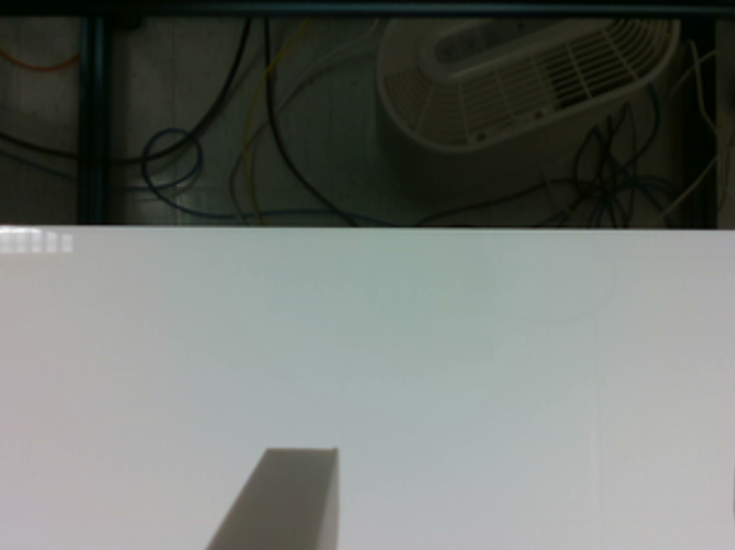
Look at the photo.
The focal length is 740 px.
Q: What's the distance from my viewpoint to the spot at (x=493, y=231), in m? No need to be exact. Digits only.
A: 0.5
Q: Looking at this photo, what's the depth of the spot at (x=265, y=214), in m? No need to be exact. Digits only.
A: 1.5
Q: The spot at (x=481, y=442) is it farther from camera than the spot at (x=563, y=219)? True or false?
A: False.
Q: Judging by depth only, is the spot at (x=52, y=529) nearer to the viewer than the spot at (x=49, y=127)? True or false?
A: True.
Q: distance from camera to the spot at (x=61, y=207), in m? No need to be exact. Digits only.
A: 1.5
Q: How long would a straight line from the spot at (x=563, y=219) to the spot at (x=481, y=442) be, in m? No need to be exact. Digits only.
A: 1.1
